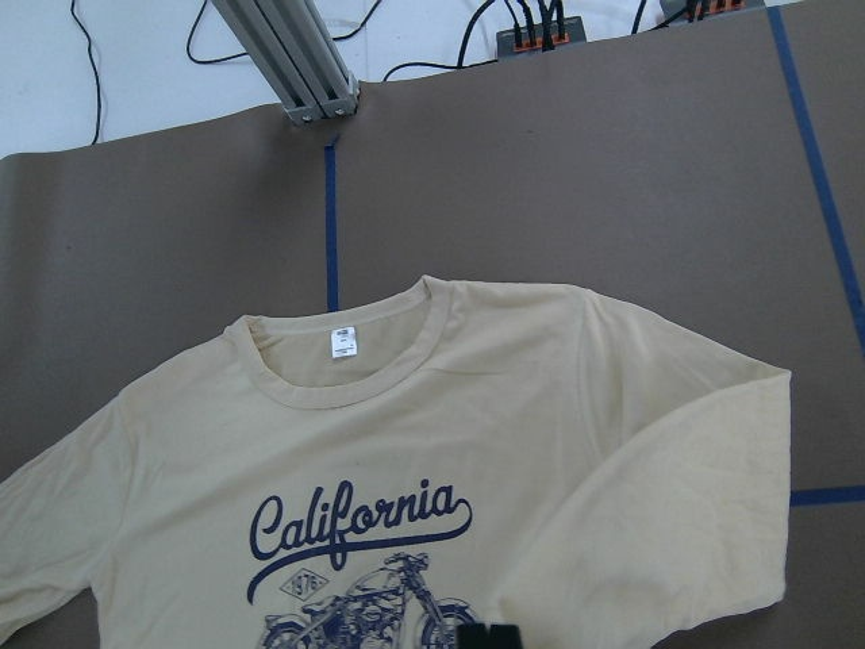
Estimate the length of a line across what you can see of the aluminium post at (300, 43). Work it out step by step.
Real span ≈ 6.7 cm
Edges: (261, 71), (324, 27)
Span in the image = √((324 − 261)² + (71 − 27)²) = 77 px
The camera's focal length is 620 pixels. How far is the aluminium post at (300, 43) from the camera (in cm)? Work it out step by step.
Distance from the camera = focal length × real span / span in the image = 620 × 6.7 / 77 = 53.9 cm
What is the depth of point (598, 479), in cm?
42.4
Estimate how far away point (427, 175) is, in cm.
55.8
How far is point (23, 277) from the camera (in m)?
0.62
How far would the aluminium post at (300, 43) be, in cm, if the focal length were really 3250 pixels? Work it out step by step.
Distance from the camera = focal length × real span / span in the image = 3250 × 6.7 / 77 = 282.8 cm
